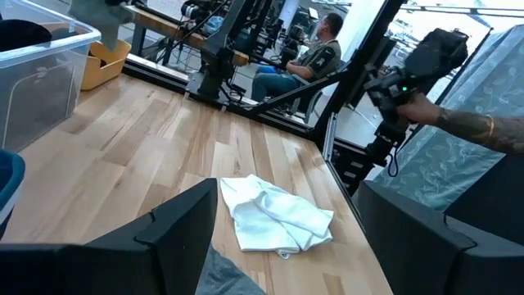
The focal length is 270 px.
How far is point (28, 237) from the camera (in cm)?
26.9
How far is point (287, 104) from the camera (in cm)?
80.2
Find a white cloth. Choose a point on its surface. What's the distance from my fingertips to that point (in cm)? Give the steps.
Where the fingertips would meet: at (288, 196), depth: about 11.0 cm
White cloth: at (281, 224), depth: about 42.2 cm
Forward = object depth - fingertip depth = 42.2 - 11.0 = 31.2 cm
Right of the fingertips: about 1.8 cm
Down from the fingertips: about 9.9 cm
Straight-line distance = sqrt(forward^2 + right^2 + down^2) = sqrt(31.2^2 + 1.8^2 + 9.9^2) = 32.8 cm
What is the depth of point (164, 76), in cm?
77.9
